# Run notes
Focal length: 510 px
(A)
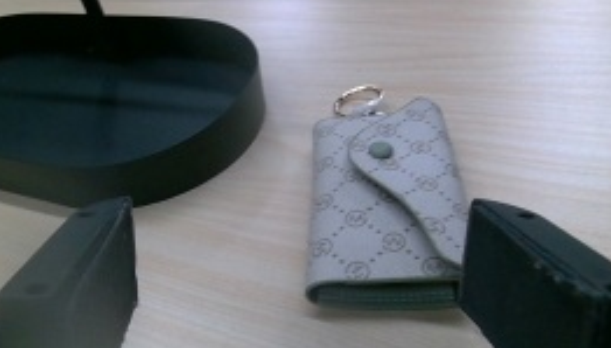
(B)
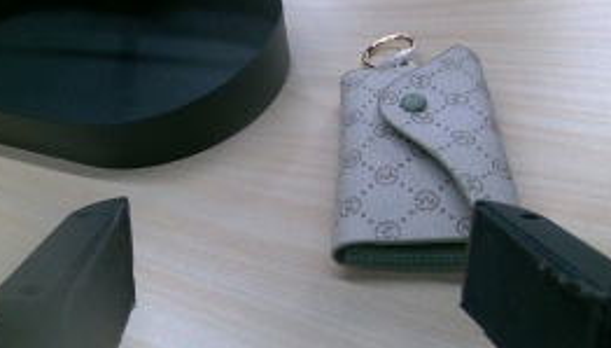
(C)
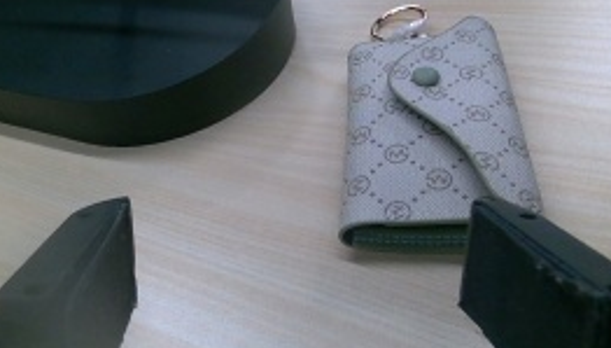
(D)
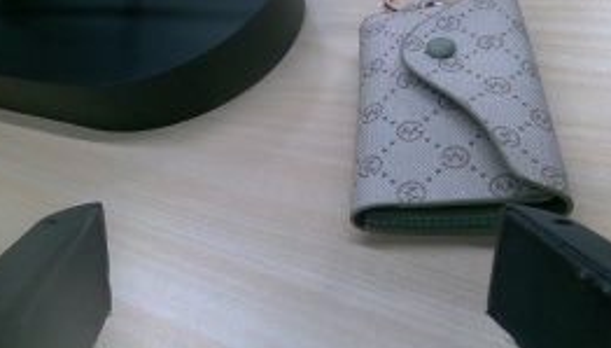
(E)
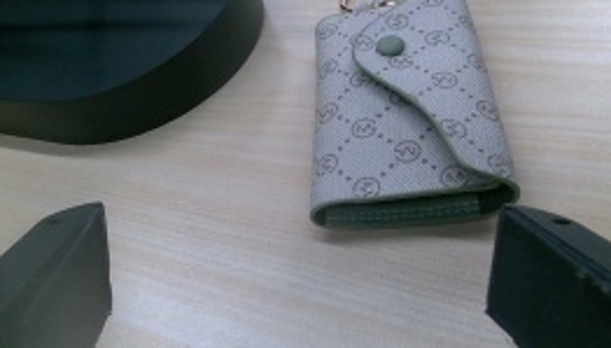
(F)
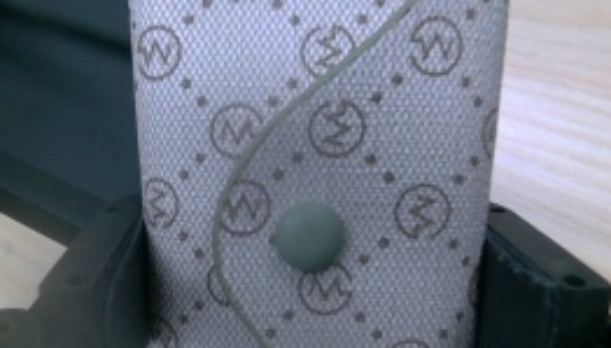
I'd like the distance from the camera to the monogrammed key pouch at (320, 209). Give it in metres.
0.075 m

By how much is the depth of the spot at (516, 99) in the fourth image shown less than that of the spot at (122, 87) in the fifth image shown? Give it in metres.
0.042 m

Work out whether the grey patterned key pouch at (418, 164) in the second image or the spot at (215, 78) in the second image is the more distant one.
The spot at (215, 78) in the second image

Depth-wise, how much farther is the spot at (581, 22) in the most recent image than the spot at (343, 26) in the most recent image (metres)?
0.137 m

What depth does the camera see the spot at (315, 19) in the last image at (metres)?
0.072 m

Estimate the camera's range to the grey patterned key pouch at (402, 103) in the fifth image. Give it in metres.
0.183 m

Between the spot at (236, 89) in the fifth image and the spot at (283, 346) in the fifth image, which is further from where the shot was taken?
The spot at (236, 89) in the fifth image

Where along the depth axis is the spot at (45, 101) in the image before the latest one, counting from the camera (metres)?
0.218 m

